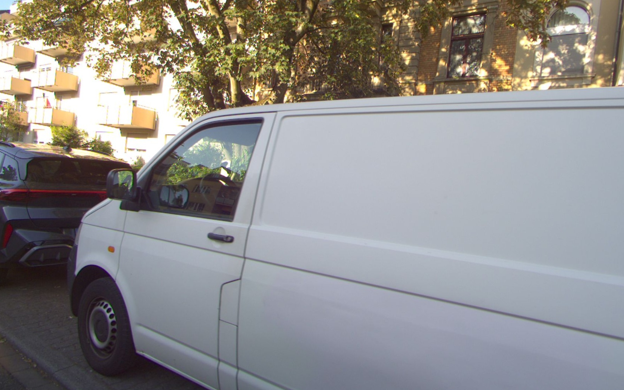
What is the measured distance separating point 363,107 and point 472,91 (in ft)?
1.59

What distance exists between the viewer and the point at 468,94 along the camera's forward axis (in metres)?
1.43

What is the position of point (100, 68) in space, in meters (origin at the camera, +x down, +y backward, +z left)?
(-3.70, -11.64, 6.46)

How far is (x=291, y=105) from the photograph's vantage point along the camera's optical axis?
2.03 m

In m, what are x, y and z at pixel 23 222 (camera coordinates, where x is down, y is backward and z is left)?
(0.27, -3.85, 2.89)

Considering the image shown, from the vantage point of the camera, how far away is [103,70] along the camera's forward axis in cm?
1168

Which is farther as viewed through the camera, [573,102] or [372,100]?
[372,100]

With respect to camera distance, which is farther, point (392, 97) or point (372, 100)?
point (372, 100)

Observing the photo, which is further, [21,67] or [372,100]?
[21,67]

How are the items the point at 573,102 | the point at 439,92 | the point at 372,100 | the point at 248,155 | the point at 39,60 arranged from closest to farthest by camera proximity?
the point at 573,102 → the point at 439,92 → the point at 372,100 → the point at 248,155 → the point at 39,60

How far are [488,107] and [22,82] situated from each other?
4201 centimetres

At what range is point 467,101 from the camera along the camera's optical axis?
143 cm

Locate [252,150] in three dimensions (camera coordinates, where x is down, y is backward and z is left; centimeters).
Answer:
(-23, -202, 32)

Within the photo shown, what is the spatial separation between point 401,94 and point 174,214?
158cm

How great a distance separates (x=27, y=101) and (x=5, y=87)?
178 centimetres

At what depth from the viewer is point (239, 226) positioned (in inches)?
110

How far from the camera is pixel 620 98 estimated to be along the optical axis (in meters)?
1.18

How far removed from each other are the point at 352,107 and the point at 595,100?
0.93 meters

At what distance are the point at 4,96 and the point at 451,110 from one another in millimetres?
48346

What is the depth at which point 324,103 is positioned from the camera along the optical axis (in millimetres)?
2092

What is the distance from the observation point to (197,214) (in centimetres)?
262

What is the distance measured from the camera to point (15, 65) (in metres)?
35.7

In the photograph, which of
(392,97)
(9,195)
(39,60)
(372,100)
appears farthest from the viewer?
(39,60)
